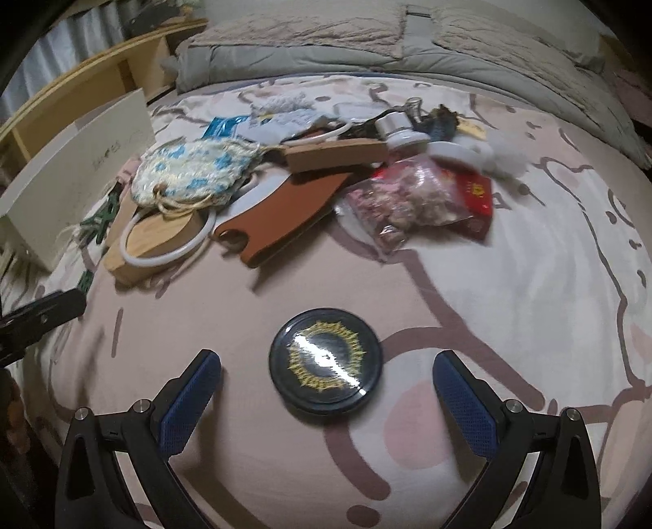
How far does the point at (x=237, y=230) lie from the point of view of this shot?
13.8 centimetres
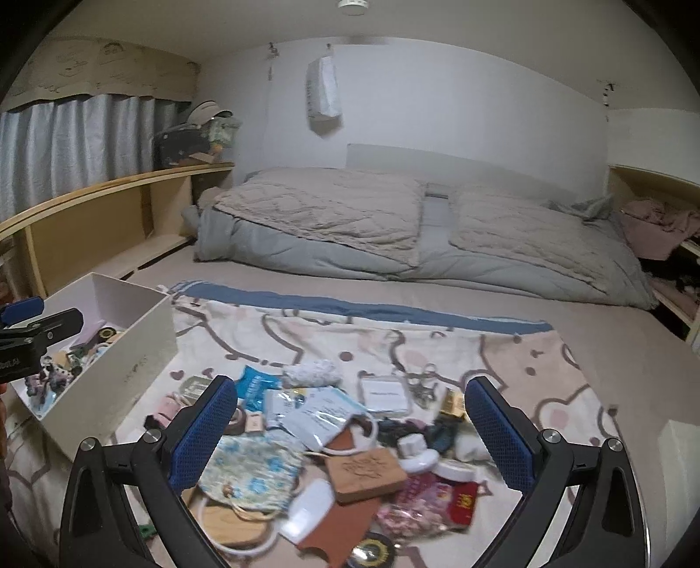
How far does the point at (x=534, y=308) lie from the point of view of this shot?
66.2 centimetres
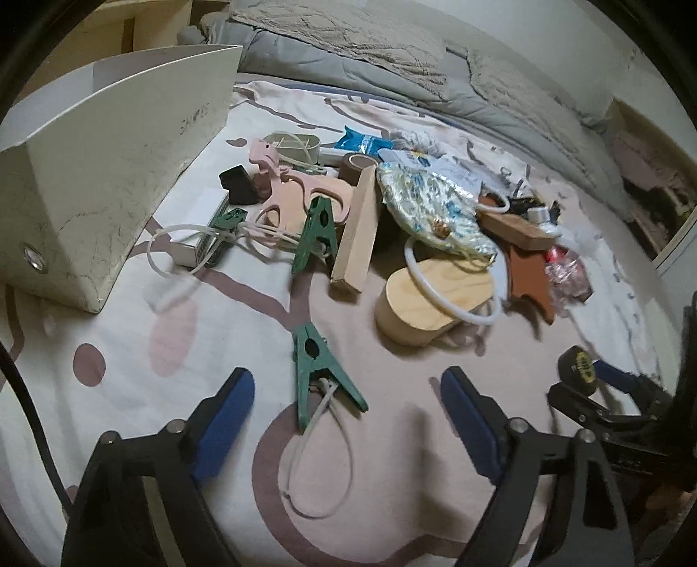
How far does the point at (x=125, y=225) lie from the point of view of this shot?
12.4 centimetres
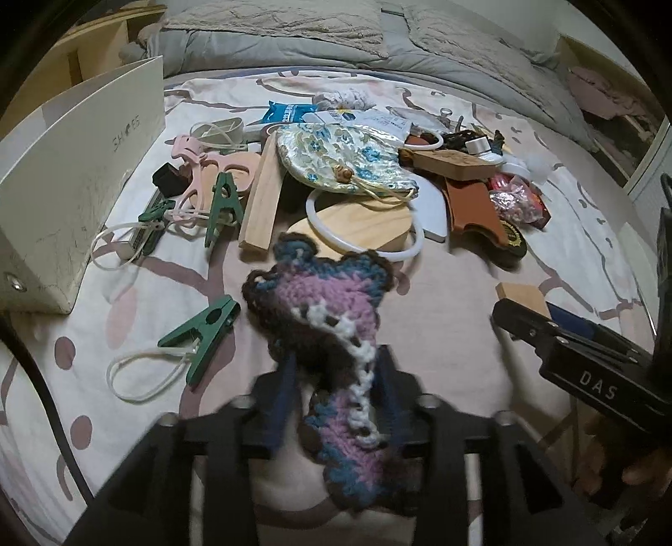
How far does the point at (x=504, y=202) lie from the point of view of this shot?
20.0 centimetres
